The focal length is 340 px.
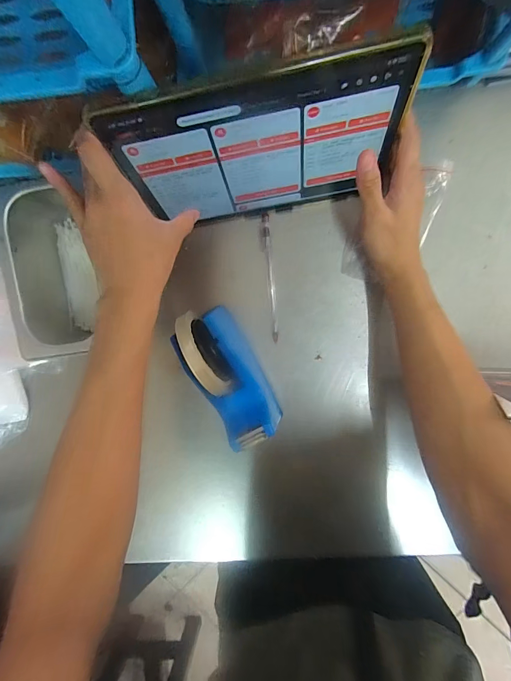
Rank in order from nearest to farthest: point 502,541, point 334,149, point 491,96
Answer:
point 502,541 → point 334,149 → point 491,96

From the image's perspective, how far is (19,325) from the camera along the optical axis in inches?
13.88

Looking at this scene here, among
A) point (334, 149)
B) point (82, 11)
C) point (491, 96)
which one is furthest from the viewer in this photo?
point (491, 96)

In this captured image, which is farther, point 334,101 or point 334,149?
point 334,149

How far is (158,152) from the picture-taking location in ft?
0.978

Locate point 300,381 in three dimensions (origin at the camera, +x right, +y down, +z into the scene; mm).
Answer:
(57, 52, 430)

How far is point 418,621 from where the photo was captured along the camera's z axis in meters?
0.429

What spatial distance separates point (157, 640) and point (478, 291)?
1.705 metres

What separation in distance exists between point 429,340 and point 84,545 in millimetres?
334

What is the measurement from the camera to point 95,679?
125.3cm

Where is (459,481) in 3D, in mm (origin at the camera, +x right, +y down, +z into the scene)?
(172, 119, 287)

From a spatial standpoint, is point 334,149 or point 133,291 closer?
point 133,291

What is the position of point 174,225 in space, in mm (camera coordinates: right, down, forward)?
(-75, -106, 315)

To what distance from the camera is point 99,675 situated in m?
1.263

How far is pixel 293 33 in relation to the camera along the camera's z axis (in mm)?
357

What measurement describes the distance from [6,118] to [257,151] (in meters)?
0.269

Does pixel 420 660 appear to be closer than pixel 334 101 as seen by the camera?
No

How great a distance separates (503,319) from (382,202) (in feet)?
0.696

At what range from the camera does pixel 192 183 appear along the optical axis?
344 millimetres

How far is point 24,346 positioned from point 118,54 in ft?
0.916

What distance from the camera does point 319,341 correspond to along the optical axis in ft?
1.384

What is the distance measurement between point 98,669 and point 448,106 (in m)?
1.912

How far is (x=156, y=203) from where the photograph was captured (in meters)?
0.365
